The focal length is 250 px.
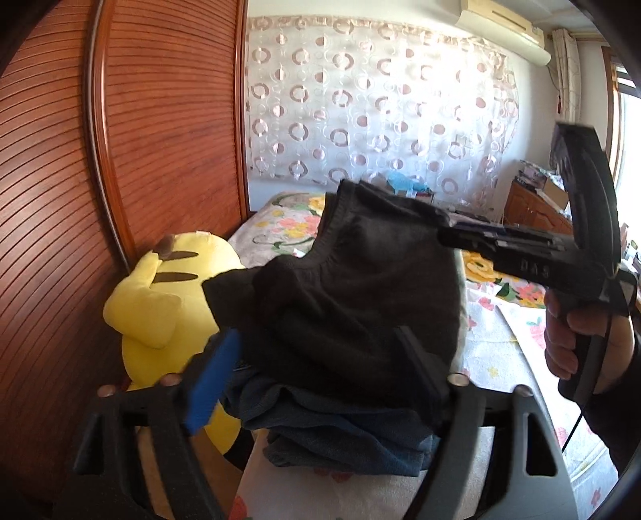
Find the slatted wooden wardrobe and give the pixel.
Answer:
[80,200]

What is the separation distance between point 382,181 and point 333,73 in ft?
3.169

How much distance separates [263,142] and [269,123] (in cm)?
17.1

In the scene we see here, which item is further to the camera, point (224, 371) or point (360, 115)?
point (360, 115)

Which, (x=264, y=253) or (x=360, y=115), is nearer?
(x=264, y=253)

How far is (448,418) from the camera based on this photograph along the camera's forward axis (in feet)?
0.177

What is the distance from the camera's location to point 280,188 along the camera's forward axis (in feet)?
6.669

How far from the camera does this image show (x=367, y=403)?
117 millimetres

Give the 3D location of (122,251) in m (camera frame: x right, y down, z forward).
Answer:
(-0.440, -0.042, 0.444)

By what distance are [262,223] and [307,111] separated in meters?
1.209

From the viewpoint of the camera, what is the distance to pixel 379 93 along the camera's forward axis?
1.460 m

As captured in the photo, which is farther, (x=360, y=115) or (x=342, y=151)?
(x=342, y=151)

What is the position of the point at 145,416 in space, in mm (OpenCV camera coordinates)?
(-52, 46, 53)

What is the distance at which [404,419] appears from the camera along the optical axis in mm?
118

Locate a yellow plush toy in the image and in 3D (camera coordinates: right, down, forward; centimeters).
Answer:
(160, 304), at (-23.6, 5.4, 32.7)

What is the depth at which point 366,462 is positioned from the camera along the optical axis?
0.113 meters

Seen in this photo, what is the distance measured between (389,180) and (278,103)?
107.4cm

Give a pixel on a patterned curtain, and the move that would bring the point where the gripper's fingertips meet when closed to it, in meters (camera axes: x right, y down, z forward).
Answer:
(381, 100), offset (0.502, -1.299, 1.362)

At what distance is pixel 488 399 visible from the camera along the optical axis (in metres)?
0.058

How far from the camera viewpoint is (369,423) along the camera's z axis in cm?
12.0
